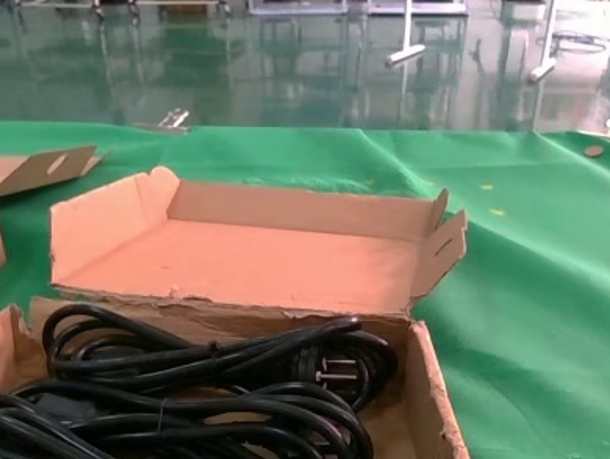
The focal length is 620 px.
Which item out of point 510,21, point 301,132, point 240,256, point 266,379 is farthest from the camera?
point 510,21

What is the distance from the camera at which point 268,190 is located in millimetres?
549

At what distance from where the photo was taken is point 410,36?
3.91 metres

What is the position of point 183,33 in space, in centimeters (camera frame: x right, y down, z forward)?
(-79.6, -127.8, 413.1)

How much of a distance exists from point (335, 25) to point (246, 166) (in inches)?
148.88

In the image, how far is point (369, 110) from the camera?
9.314ft

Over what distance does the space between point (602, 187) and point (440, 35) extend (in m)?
3.61

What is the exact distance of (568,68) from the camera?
3.36 meters

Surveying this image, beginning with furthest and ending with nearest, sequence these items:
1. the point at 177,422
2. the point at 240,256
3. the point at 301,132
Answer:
the point at 301,132
the point at 240,256
the point at 177,422

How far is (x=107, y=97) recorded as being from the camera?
304.8 cm

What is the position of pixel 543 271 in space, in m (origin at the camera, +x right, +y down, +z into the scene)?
(0.177, 0.032, 0.453)

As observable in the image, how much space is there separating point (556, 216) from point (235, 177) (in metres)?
0.30

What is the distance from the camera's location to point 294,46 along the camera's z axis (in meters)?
3.77

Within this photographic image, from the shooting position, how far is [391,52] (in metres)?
3.63

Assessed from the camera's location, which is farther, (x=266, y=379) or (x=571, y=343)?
(x=571, y=343)

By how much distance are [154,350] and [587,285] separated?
0.997 ft

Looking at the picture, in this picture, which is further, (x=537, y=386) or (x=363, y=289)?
(x=363, y=289)

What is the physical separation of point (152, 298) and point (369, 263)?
16.3 centimetres

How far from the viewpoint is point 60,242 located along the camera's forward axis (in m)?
0.41

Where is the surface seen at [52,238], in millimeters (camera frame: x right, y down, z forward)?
(-166, 6, 402)

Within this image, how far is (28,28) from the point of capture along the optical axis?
4.33 meters

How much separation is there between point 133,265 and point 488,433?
26.3cm

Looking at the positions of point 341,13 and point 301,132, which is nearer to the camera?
point 301,132
